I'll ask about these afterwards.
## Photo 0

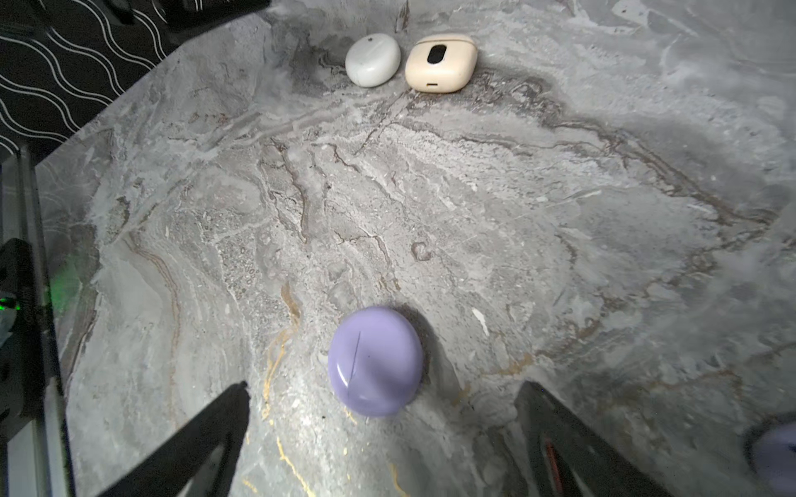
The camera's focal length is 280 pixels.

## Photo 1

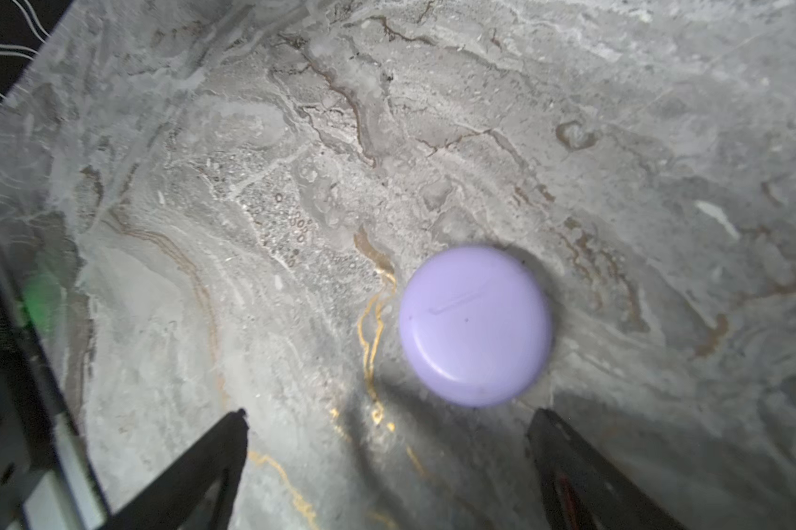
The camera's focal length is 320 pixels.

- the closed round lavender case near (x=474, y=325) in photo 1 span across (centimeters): 4.7
